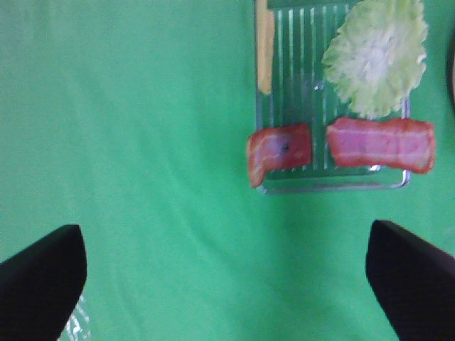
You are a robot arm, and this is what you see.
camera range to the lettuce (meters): 0.346
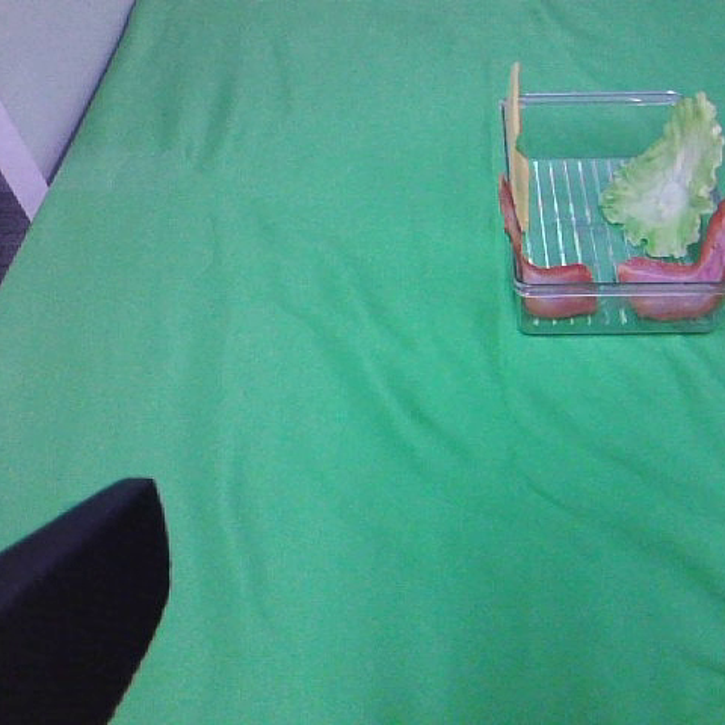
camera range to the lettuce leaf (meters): 0.526
